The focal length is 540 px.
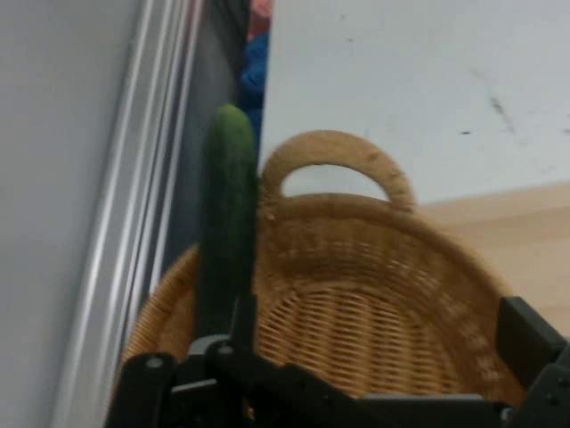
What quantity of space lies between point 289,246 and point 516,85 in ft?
0.81

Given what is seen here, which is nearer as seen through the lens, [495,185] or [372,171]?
[372,171]

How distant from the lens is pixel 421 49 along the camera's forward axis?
0.52 metres

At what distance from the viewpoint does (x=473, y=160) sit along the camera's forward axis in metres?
0.45

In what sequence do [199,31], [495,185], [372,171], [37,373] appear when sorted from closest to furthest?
1. [372,171]
2. [495,185]
3. [37,373]
4. [199,31]

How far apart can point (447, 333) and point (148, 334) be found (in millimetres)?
209

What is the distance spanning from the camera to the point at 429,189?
454mm

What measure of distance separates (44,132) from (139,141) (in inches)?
4.20

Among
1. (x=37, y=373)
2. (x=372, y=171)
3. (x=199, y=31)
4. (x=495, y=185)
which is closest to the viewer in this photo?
(x=372, y=171)

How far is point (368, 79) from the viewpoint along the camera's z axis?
1.706 ft

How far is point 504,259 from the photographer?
398 millimetres

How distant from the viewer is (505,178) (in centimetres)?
43.8

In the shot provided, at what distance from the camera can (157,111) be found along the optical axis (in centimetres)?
64.7

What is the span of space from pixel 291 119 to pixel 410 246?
0.20 meters

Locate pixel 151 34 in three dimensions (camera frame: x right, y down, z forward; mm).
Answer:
(-171, -230, 696)

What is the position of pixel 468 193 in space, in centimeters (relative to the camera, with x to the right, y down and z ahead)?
(15.0, -1.7, 44.3)

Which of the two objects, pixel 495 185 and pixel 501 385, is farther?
pixel 495 185

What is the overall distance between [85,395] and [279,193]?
30.3 cm

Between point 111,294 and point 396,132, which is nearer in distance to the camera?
point 396,132

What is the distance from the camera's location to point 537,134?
17.55 inches

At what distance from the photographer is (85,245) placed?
1.918ft

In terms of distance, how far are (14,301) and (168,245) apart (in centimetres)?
18.1

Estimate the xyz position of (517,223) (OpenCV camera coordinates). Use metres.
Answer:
(0.174, 0.007, 0.407)
